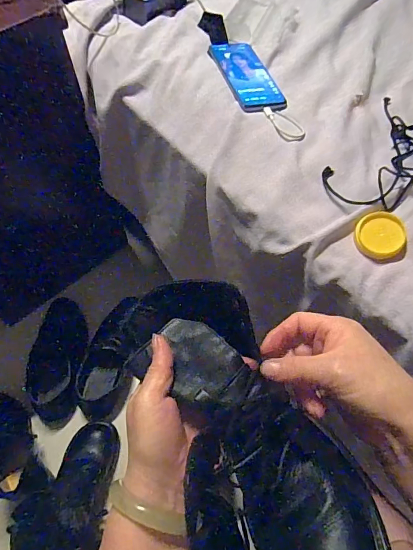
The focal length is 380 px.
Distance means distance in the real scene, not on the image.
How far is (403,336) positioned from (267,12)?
0.619 m

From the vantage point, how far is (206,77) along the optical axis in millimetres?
559

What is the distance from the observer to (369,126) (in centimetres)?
53.7

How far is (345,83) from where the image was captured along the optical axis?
57.5cm

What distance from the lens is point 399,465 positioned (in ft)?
0.827

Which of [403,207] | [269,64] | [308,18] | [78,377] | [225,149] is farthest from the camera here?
[78,377]

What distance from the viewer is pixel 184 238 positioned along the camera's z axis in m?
0.664

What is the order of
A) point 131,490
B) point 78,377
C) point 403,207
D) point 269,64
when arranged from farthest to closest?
point 78,377 > point 269,64 > point 403,207 > point 131,490

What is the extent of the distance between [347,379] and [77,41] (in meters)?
0.651

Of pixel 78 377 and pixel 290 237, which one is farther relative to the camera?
pixel 78 377

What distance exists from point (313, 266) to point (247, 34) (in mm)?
425

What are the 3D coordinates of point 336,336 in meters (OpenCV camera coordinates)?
(0.097, 0.046, 0.280)

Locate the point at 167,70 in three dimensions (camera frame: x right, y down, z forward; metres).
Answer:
(-0.059, -0.309, 0.569)

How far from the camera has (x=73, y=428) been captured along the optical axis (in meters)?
0.776

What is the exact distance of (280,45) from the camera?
0.622 meters

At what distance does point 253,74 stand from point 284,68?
0.181ft

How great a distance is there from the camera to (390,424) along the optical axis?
0.797 ft

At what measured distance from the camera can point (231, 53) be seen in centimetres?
59.9

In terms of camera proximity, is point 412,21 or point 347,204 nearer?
point 347,204

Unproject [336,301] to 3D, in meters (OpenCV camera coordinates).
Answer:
(0.161, 0.033, 0.464)

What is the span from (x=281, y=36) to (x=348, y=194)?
34.6 centimetres

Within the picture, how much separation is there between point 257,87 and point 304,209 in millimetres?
218
